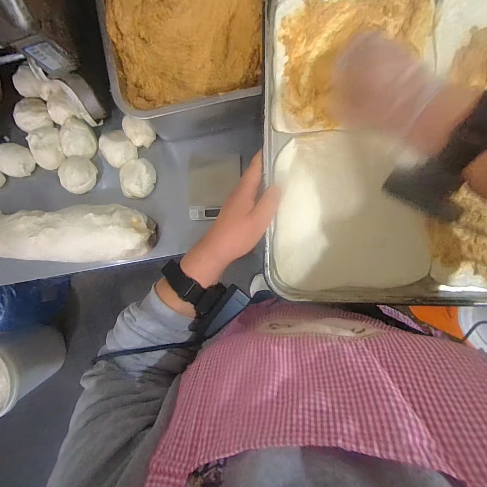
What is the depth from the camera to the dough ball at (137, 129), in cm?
52.8
